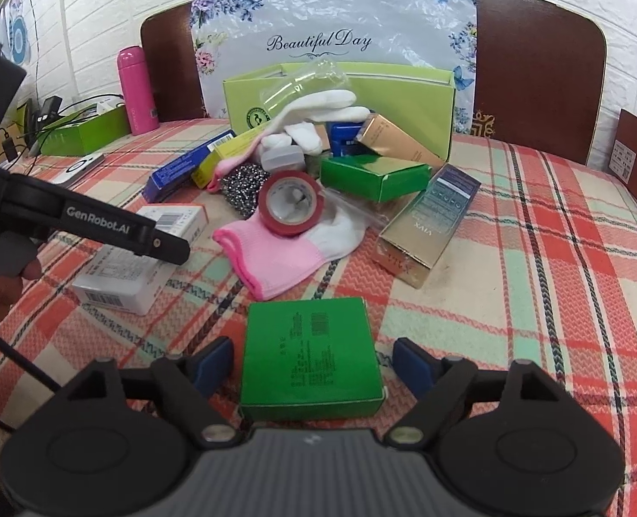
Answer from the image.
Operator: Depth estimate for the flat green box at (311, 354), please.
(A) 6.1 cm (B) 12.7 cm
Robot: B
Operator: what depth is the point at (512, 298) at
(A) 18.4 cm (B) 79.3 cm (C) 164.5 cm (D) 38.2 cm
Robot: A
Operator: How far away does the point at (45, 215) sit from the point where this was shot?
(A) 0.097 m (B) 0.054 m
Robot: A
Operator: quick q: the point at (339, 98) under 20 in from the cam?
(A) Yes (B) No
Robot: A
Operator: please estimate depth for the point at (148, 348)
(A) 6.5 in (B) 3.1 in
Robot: A
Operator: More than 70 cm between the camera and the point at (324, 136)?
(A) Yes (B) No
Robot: B
